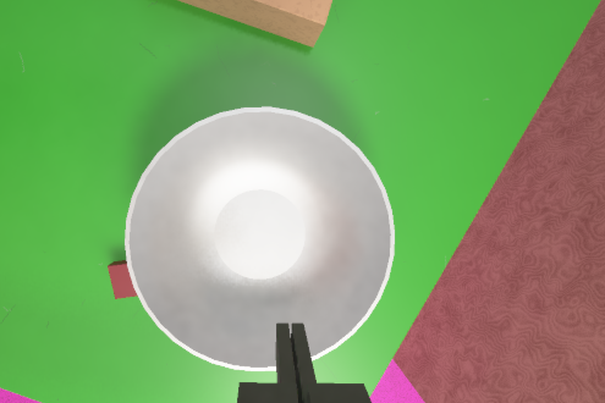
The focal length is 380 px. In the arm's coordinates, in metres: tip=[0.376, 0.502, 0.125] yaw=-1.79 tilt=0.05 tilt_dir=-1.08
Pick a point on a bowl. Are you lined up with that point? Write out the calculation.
Bowl: pixel (258, 236)
Spot straight below the gripper: (267, 243)
Error right in the image ~ -0.009 m
Error up in the image ~ 0.006 m
Image right, in the arm's axes = (cos(yaw), sin(yaw)) = (cos(-1.79), sin(-1.79)) = (-0.217, -0.976)
Image up, in the arm's axes = (-sin(yaw), cos(yaw)) = (0.976, -0.217)
Move = error right * image right + error up * image up = -0.009 * (-0.217, -0.976) + 0.006 * (0.976, -0.217) = (0.008, 0.007) m
Goal = tip + move = (0.376, 0.502) + (0.008, 0.007) = (0.384, 0.509) m
Length of the move = sqrt(0.008**2 + 0.007**2) = 0.011 m
Lined up (within 0.02 m)? 0.011 < 0.02, so yes
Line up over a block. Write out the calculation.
Block: pixel (121, 280)
Spot straight below the gripper: (267, 243)
Error right in the image ~ -0.123 m
Error up in the image ~ -0.029 m
Image right, in the arm's axes = (cos(yaw), sin(yaw)) = (cos(-1.79), sin(-1.79)) = (-0.217, -0.976)
Image up, in the arm's axes = (-sin(yaw), cos(yaw)) = (0.976, -0.217)
Move = error right * image right + error up * image up = -0.123 * (-0.217, -0.976) + (-0.029) * (0.976, -0.217) = (-0.002, 0.126) m
Goal = tip + move = (0.376, 0.502) + (-0.002, 0.126) = (0.374, 0.628) m
Length of the move = sqrt((-0.002)**2 + 0.126**2) = 0.126 m
Lined up to begin with (within 0.02 m)? 0.126 >= 0.02, so no
